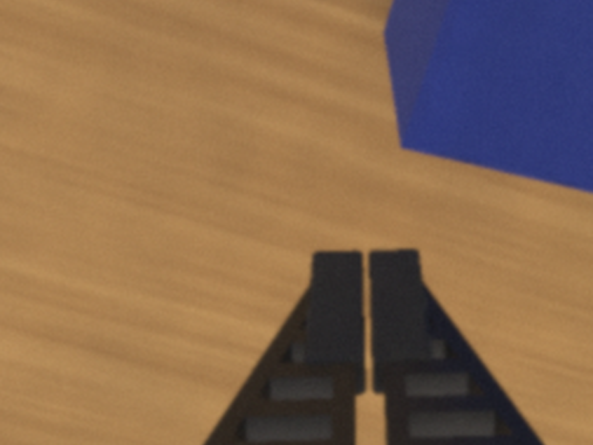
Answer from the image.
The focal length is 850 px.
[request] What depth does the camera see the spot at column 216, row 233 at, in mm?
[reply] ~196 mm.
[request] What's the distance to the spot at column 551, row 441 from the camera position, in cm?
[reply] ~22.7 cm.
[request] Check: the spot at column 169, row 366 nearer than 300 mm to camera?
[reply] Yes.
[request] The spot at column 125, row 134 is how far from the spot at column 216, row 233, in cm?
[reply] ~3.1 cm.
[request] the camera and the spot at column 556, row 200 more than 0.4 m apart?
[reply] No.
